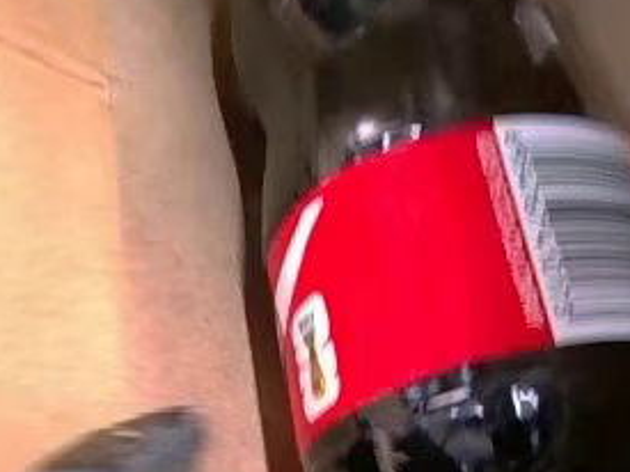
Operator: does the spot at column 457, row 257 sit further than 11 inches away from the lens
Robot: no
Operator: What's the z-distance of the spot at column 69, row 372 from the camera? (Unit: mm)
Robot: 120 millimetres.
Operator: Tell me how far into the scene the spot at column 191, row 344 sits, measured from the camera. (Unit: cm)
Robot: The camera is 13.4 centimetres from the spot at column 191, row 344.
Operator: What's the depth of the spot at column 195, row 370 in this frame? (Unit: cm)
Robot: I'd say 13.2 centimetres.
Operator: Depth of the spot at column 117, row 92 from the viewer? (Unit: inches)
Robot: Around 6.1 inches.
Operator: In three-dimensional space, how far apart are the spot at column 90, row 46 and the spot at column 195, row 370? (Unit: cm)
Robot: Roughly 6.1 centimetres in a straight line.
